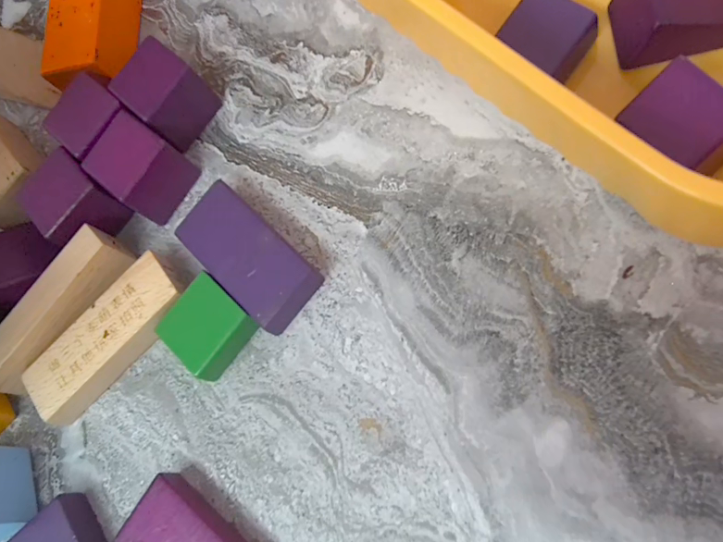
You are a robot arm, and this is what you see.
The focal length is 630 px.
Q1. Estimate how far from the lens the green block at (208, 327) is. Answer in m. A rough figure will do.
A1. 0.25 meters.

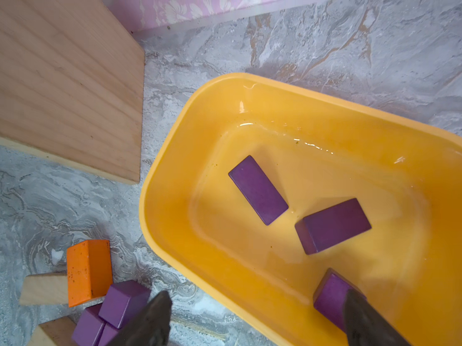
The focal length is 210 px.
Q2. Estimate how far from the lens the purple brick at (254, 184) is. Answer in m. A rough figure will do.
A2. 0.21 meters.

